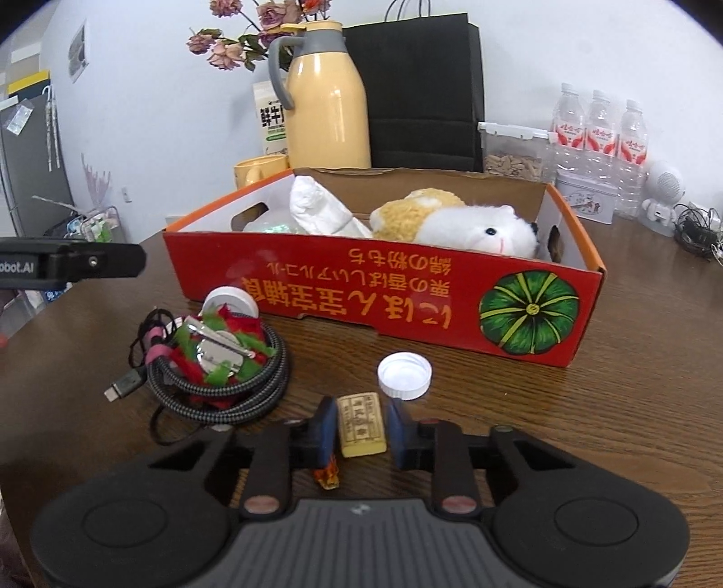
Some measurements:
the spot at <578, 185> vs the spot at <130, 386> nearer camera	The spot at <130, 386>
closer to camera (the spot at <608, 537> vs the spot at <180, 420>)	The spot at <608, 537>
the spot at <600, 120> depth (from camera)	39.0 cm
depth at the spot at <194, 87>	77.0 cm
the spot at <504, 160> camera distance	45.2 cm
Euclidean the spot at <504, 160>–the spot at <130, 386>	55.2 cm
